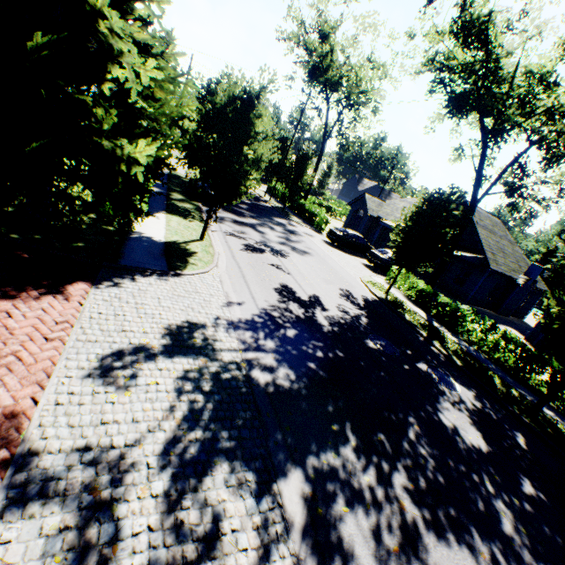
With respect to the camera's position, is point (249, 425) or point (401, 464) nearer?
point (249, 425)

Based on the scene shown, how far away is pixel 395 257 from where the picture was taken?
50.2ft

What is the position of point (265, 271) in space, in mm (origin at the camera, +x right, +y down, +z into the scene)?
(-737, -473, 12102)

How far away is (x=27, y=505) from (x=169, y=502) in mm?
1437

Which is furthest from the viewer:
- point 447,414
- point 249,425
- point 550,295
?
point 550,295

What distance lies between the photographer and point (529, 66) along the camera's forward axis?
40.9 feet

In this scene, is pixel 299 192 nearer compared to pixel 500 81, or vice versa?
pixel 500 81

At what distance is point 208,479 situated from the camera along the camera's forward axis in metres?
3.84

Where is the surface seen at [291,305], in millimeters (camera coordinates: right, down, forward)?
(329, 829, 10016)

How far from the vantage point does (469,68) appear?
13.5 m

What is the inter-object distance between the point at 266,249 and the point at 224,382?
34.0 ft

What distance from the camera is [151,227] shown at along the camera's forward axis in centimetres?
1127

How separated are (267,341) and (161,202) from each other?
1127 centimetres

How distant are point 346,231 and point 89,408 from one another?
73.1 feet

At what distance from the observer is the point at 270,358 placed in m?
6.82

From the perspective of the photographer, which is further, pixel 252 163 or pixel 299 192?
pixel 299 192

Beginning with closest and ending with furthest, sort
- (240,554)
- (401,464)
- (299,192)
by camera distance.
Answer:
(240,554) < (401,464) < (299,192)

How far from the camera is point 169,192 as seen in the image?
17688 mm

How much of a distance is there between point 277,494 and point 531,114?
17.9m

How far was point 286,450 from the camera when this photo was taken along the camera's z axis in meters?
4.76

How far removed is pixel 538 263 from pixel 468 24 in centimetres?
2076

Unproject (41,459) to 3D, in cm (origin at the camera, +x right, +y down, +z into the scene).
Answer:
(-288, 212, 338)

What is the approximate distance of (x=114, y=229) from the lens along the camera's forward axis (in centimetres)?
995
